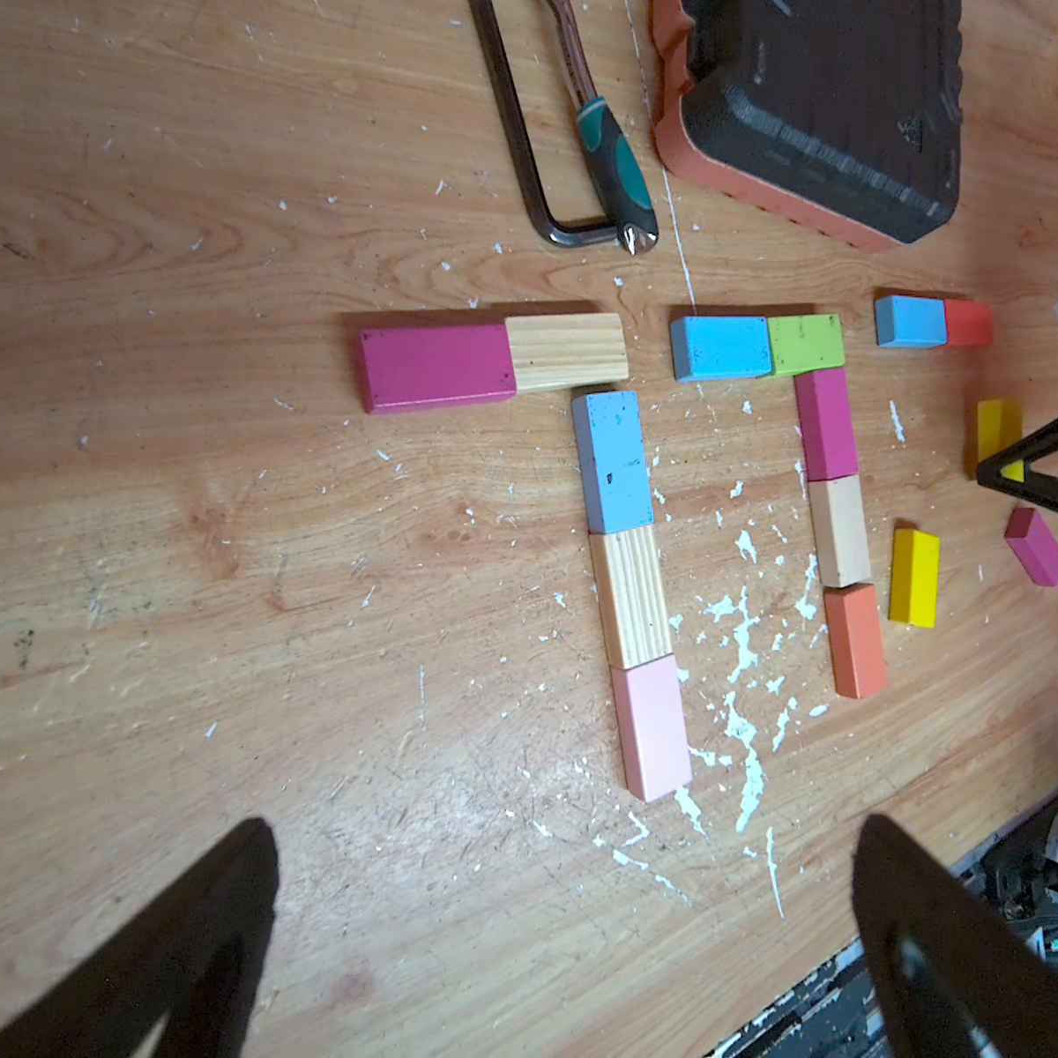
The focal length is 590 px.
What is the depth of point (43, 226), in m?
0.19
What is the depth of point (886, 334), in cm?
38.8
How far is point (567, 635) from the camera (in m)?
0.28
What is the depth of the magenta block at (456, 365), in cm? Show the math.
Physical size ≈ 6.0 cm
Opposite edges: (362, 372), (511, 362)
Size in the image = √((511 − 362)² + (372 − 362)²) = 149 px
Distance from the camera = focal length × physical size ÷ size in the image = 590 × 6.0 ÷ 149 = 23.8 cm
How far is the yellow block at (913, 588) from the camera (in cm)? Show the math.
Physical size ≈ 5.7 cm
Opposite edges: (912, 624), (917, 531)
Size in the image = √((917 − 912)² + (624 − 531)²) = 93 px
Distance from the camera = focal length × physical size ÷ size in the image = 590 × 5.7 ÷ 93 = 36.2 cm
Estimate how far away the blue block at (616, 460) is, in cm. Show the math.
Physical size ≈ 3.1 cm
Opposite edges: (580, 466), (644, 457)
Size in the image = √((644 − 580)² + (466 − 457)²) = 65 px
Distance from the camera = focal length × physical size ÷ size in the image = 590 × 3.1 ÷ 65 = 28.1 cm
